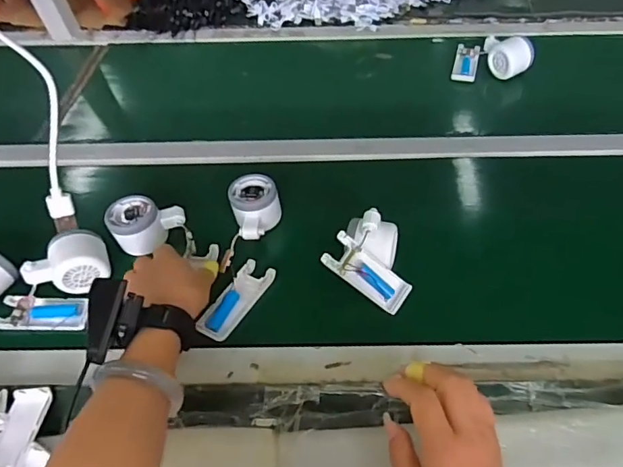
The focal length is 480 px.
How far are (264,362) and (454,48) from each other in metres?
0.65

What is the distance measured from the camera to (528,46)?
0.77m

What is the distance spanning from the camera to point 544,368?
447mm

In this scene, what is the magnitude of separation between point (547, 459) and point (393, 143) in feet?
1.47

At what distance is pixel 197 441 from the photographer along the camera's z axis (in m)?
0.42

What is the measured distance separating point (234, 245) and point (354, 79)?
16.95 inches

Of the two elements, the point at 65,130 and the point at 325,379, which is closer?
the point at 325,379

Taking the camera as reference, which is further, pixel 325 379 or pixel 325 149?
pixel 325 149

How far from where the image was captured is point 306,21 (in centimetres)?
95.5

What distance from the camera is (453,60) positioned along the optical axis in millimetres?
832

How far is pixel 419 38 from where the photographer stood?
2.833ft

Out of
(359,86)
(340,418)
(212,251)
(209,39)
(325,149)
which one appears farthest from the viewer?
(209,39)

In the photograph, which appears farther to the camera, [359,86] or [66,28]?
[66,28]

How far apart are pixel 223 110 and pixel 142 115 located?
0.17 meters

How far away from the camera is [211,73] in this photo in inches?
37.30

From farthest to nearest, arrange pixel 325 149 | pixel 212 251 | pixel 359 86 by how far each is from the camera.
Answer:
pixel 359 86, pixel 325 149, pixel 212 251

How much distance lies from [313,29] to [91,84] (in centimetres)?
44.3

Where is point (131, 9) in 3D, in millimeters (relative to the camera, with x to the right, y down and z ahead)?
(-343, -433, 1005)

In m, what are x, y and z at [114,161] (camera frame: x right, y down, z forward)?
(-0.275, -0.100, 0.723)

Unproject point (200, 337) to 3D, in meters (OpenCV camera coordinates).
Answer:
(-0.114, 0.112, 0.517)

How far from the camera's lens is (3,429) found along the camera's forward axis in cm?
47.4

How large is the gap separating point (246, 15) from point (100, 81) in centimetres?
31.2

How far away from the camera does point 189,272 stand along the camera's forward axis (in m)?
0.53
